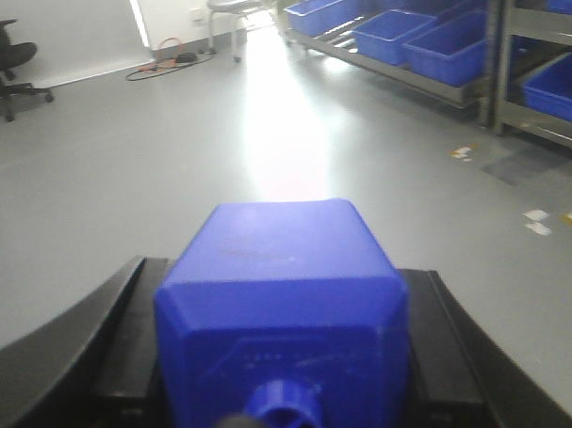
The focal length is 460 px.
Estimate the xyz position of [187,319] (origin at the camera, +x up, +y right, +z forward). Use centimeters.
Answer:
(-1.7, -1.6, 7.6)

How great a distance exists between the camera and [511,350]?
122.6 cm

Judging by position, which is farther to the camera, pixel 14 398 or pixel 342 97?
pixel 342 97

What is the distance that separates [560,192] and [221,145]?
1619mm

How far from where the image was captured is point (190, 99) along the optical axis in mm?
3239

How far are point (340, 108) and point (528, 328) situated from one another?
1775 mm

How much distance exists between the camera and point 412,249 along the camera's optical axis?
1.582m

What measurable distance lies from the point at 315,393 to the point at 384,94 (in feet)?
9.512

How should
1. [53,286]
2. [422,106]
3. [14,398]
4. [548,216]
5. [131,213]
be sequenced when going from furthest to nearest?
[422,106]
[131,213]
[53,286]
[548,216]
[14,398]

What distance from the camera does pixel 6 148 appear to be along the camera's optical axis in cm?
293.1

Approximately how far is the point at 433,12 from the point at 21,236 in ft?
8.607

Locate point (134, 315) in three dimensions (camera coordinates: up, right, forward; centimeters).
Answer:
(-2.1, -3.1, 9.4)

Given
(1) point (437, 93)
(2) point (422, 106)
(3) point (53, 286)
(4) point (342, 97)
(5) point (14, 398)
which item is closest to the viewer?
(5) point (14, 398)

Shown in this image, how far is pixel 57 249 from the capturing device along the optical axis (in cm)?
194.0

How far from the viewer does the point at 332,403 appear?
7.8cm

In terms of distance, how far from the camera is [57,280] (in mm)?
1764

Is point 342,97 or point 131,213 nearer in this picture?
point 131,213

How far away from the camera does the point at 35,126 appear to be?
3175 millimetres

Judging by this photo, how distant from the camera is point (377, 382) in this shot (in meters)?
0.077

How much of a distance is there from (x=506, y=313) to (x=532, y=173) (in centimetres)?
78.1

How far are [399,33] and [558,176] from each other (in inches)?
56.63

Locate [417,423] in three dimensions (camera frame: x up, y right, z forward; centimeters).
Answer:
(-3.5, 2.2, 7.9)

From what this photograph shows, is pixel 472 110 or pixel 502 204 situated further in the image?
pixel 472 110
